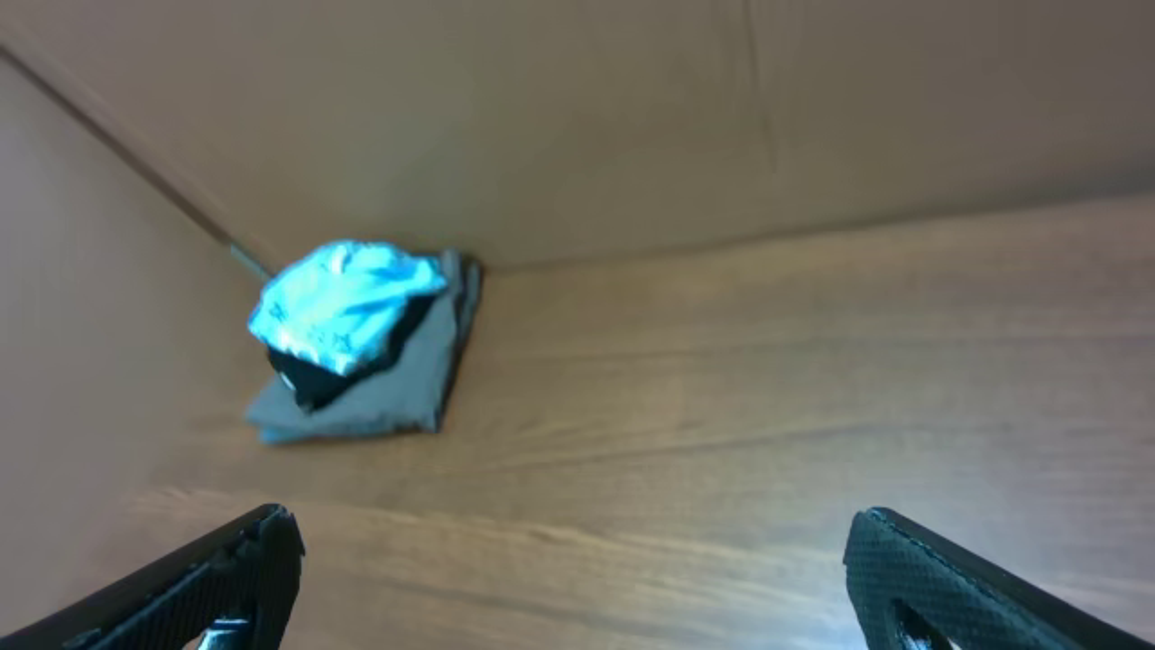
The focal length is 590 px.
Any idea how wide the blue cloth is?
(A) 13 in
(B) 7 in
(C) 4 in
B
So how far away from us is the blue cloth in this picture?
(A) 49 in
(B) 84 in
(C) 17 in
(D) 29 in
D
